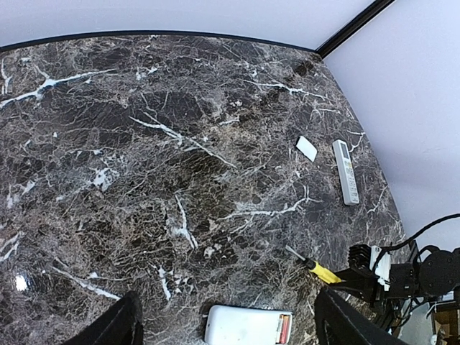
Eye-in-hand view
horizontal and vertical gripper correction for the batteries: right by 8.3 centimetres, down by 23.6 centimetres
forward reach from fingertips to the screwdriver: 20.2 centimetres
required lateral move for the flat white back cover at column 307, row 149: right
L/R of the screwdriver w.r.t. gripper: right
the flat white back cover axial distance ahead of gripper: 38.4 centimetres
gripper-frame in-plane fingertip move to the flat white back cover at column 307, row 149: right by 15.9 centimetres, down by 5.9 centimetres
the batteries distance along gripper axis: 11.7 centimetres
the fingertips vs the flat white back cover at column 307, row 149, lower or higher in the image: lower
